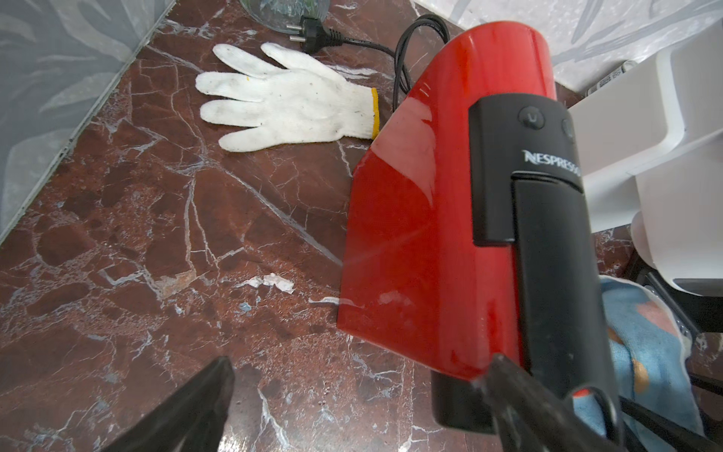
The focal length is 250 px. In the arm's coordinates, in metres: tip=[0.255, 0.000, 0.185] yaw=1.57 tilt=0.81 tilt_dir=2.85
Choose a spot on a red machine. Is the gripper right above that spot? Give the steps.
Red machine: pixel (470, 275)
Spot straight below the gripper: (310, 330)
Gap right in the image ≈ 0.050 m
Gap up in the image ≈ 0.033 m
Image right, in the arm's axes = (cos(yaw), sin(yaw)) = (cos(1.57), sin(1.57)) = (0.001, 1.000)
Image up, in the arm's axes = (-sin(yaw), cos(yaw)) = (-1.000, 0.001)
Move = gap right · image right + gap up · image up = 0.050 · (0.001, 1.000) + 0.033 · (-1.000, 0.001) = (-0.033, 0.050) m
New position = tip + move = (0.255, 0.000) + (-0.033, 0.050) = (0.222, 0.050) m
Length of the move = √((-0.033)² + 0.050²) = 0.060 m
Lined up (within 0.02 m)? 0.060 ≥ 0.02, so no
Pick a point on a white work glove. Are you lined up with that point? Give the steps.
White work glove: pixel (299, 104)
Spot straight below the gripper: (310, 330)
Gap right in the image ≈ -0.026 m
Gap up in the image ≈ 0.242 m
Image right, in the arm's axes = (cos(yaw), sin(yaw)) = (cos(1.57), sin(1.57)) = (0.001, 1.000)
Image up, in the arm's axes = (-sin(yaw), cos(yaw)) = (-1.000, 0.001)
Move = gap right · image right + gap up · image up = -0.026 · (0.001, 1.000) + 0.242 · (-1.000, 0.001) = (-0.242, -0.026) m
New position = tip + move = (0.255, 0.000) + (-0.242, -0.026) = (0.013, -0.026) m
Length of the move = √((-0.242)² + (-0.026)²) = 0.243 m
Lined up (within 0.02 m)? 0.243 ≥ 0.02, so no
